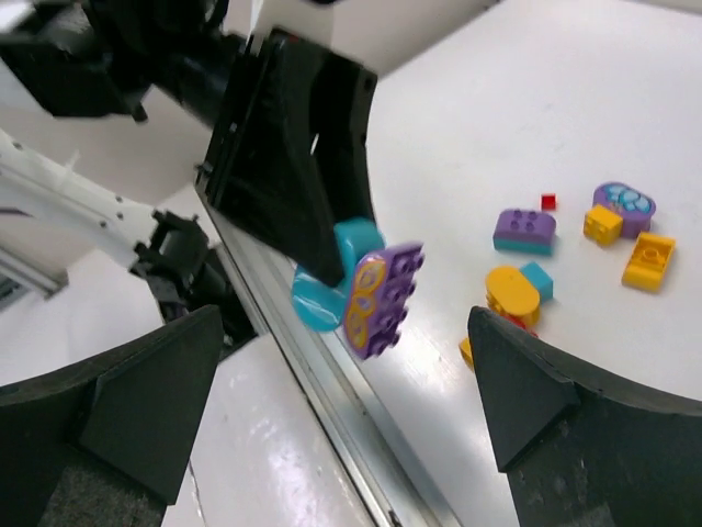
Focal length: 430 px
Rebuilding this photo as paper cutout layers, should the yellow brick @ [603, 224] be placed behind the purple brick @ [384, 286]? yes
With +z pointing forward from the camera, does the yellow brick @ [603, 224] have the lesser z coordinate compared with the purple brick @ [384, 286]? no
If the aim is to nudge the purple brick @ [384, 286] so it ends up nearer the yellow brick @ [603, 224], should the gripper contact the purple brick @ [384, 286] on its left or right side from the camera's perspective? left
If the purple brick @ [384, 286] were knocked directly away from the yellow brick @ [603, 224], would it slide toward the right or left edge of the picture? left
